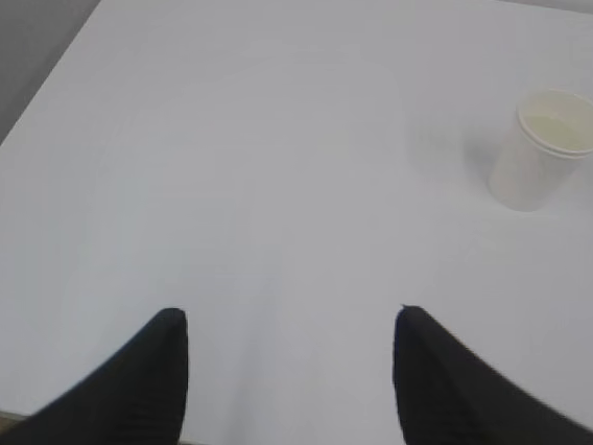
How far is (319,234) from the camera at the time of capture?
0.42 meters

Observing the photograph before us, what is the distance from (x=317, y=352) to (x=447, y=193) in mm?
196

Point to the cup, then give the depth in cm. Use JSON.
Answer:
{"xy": [547, 149], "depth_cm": 39.7}

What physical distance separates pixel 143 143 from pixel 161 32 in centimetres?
17.5

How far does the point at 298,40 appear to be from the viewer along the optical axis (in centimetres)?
58.4

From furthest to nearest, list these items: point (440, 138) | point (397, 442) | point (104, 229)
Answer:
1. point (440, 138)
2. point (104, 229)
3. point (397, 442)

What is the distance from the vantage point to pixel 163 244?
0.41 m

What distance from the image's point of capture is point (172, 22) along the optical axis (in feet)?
1.92

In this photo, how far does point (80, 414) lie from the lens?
0.08 metres

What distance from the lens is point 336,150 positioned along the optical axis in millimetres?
484

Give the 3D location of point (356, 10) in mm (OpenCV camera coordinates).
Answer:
(73, -259, 629)

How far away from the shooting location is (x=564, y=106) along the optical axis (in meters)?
0.43

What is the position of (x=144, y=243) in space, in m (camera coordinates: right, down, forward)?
(-0.120, 0.017, 0.405)

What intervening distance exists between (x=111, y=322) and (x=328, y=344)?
15.5 cm

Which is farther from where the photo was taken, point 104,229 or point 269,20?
point 269,20

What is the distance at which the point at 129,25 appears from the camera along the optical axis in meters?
0.58

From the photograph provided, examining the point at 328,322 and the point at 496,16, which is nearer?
the point at 328,322

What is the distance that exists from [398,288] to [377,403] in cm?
9.1
